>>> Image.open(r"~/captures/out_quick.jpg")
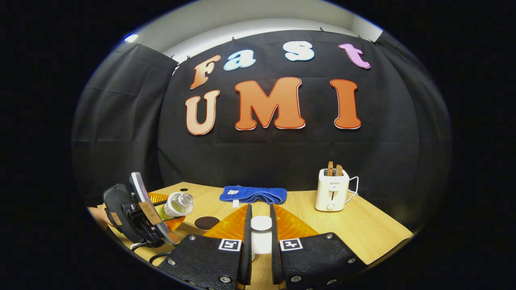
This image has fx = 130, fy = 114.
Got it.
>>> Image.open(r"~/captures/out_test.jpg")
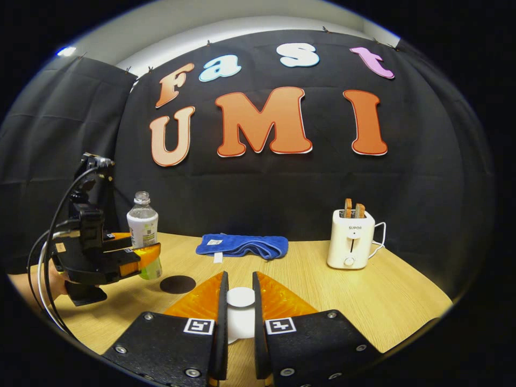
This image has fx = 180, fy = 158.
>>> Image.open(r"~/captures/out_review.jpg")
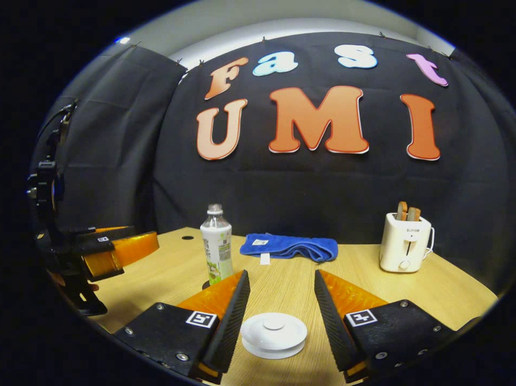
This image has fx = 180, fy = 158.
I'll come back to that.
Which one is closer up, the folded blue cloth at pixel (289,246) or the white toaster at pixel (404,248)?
The white toaster.
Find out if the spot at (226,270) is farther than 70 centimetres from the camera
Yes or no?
No.
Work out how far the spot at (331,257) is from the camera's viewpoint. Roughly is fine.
43 centimetres.
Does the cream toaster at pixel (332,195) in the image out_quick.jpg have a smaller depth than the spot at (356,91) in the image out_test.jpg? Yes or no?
Yes.
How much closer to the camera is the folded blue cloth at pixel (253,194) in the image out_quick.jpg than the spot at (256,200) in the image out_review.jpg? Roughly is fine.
10 centimetres.
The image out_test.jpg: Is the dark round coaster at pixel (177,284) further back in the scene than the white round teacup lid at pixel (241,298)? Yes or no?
Yes.
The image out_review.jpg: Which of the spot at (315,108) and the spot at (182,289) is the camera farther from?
The spot at (315,108).
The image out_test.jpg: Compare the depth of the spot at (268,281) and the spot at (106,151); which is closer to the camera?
The spot at (268,281).
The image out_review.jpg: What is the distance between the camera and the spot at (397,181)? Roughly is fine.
42 centimetres.
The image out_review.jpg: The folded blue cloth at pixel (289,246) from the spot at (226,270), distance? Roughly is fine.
24 centimetres.
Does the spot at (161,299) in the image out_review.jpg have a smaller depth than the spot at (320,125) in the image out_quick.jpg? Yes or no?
Yes.
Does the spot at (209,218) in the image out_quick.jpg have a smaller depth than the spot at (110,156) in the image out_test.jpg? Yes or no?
Yes.
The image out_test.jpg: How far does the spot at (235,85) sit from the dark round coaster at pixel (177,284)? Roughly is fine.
85 centimetres.
